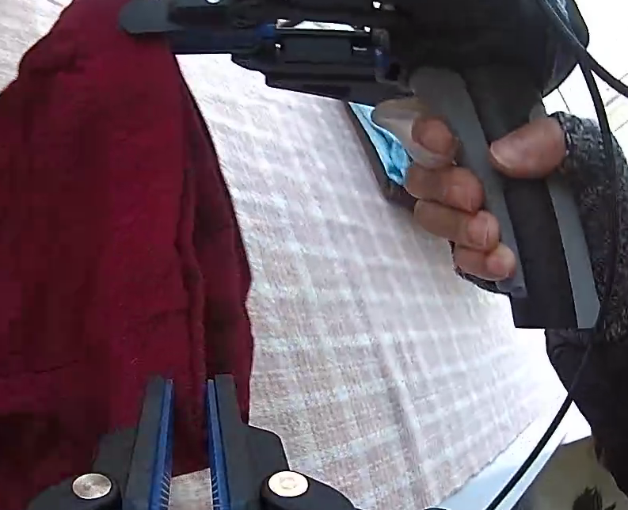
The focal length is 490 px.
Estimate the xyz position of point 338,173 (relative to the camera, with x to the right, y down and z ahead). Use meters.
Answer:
(0.027, -0.085, 0.512)

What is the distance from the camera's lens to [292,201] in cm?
41.2

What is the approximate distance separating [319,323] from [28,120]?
0.786 feet

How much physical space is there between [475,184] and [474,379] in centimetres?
39.9

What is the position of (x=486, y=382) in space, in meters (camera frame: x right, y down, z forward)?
(0.213, 0.147, 0.551)

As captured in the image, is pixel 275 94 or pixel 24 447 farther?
pixel 275 94

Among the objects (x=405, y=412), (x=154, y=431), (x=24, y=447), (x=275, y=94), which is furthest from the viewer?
(x=275, y=94)

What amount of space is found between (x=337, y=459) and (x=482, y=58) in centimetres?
24.8

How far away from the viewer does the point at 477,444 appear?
0.46 meters

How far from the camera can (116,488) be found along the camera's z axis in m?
0.07

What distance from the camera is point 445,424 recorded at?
0.43 meters

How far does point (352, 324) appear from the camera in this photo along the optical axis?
38.5 centimetres

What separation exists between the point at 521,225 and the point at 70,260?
0.18 m

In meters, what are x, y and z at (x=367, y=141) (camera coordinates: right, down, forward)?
(0.075, -0.147, 0.633)

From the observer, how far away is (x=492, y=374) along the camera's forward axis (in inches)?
22.74

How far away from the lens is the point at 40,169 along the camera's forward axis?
18.4 centimetres

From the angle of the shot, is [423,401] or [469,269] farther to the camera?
[423,401]

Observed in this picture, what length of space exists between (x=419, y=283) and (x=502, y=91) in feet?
1.20

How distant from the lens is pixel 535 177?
17.2 cm

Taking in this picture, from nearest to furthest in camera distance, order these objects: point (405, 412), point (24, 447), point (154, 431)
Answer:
point (154, 431)
point (24, 447)
point (405, 412)

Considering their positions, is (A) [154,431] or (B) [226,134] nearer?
(A) [154,431]

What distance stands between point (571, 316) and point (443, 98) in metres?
0.10

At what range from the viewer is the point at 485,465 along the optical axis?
0.46 m
